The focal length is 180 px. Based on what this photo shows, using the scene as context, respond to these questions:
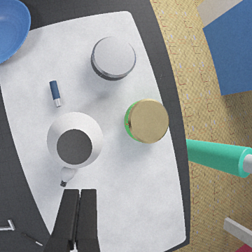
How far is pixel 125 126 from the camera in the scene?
1.141 ft

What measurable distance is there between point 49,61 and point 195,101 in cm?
124.9

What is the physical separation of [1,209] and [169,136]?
1.312 feet

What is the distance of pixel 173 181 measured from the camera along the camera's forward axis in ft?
1.269

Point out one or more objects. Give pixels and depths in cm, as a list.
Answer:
- bottle [75,140]: 14.1 cm
- bulb [66,175]: 29.6 cm
- battery [55,94]: 30.1 cm
- hex key [4,228]: 27.5 cm
- plug [30,238]: 29.2 cm
- can [146,121]: 32.7 cm

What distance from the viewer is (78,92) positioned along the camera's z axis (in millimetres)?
326

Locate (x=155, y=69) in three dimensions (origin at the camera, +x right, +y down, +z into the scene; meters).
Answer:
(0.067, -0.123, 0.371)

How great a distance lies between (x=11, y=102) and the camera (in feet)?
0.950

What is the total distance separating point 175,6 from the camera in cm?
130.7

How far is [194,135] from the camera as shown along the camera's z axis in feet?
4.384

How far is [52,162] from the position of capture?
0.314 m

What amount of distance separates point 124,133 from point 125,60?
14.1 cm

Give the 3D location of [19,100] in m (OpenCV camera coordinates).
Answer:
(-0.201, -0.050, 0.294)

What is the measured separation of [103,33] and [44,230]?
0.445 metres

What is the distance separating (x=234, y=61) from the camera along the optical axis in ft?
3.825
